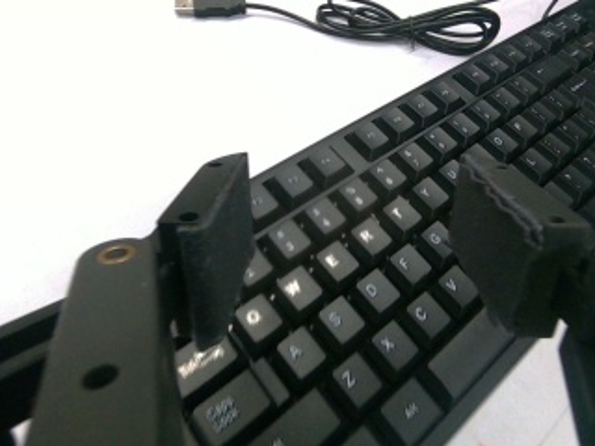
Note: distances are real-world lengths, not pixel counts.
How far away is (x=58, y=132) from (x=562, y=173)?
0.252 meters

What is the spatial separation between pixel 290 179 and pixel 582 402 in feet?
0.436

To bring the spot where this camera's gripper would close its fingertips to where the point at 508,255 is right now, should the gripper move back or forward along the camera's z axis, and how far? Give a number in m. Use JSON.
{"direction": "back", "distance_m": 0.025}

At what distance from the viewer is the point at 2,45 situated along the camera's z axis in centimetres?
23.8

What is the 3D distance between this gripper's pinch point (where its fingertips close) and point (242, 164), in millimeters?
29

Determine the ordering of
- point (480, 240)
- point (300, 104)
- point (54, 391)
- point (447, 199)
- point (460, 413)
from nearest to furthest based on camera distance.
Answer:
point (54, 391) → point (480, 240) → point (460, 413) → point (447, 199) → point (300, 104)

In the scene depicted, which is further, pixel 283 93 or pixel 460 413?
pixel 283 93

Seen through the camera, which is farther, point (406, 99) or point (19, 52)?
point (19, 52)

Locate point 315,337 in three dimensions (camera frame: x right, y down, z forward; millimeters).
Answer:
(7, 41, 146)

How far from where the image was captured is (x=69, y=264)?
0.172 m

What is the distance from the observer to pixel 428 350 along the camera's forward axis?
14.8 centimetres

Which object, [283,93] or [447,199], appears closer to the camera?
[447,199]

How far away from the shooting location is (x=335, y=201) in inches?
6.99

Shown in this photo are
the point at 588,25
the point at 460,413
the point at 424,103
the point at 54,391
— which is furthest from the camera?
the point at 588,25

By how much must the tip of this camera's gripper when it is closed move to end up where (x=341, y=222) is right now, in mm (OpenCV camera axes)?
(6, 4, 60)

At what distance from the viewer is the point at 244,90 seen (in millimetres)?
235

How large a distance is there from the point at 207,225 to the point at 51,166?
0.153 meters

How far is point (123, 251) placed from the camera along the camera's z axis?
81 millimetres

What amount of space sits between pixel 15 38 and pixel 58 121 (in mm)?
76

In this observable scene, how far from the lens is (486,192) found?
92 millimetres

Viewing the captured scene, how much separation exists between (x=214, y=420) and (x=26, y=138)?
0.545 ft

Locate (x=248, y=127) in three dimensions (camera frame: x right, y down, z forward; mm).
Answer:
(-26, -51, 219)

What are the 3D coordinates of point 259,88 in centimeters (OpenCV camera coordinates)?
(-2.2, -7.8, 23.6)

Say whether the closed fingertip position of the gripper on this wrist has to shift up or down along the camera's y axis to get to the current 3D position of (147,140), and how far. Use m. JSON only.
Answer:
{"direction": "up", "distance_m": 0.037}

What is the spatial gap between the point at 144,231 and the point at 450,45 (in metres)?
0.229

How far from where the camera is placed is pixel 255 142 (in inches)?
8.44

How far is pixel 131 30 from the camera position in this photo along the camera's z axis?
0.836ft
